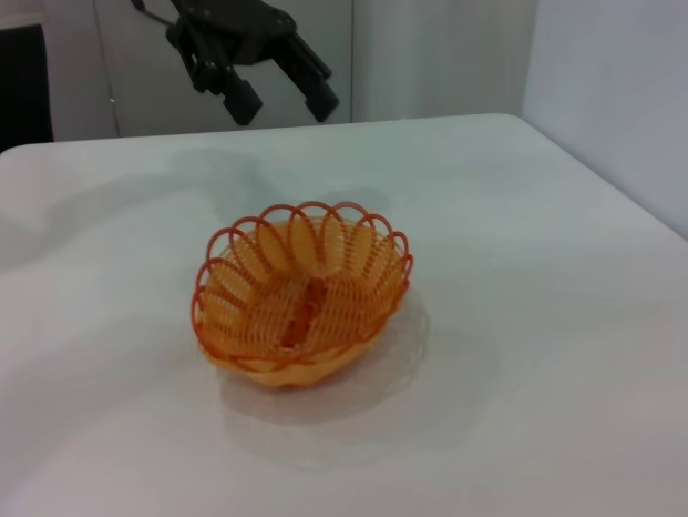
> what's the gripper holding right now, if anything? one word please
nothing
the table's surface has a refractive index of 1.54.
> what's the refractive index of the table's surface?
the table's surface has a refractive index of 1.54.
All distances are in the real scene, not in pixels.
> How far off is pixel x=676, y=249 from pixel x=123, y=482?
483 millimeters
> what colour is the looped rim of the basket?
reddish orange
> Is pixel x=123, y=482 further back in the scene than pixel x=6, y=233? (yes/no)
no
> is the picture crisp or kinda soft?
a bit soft and blurry
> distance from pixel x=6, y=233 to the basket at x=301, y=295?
284 millimeters
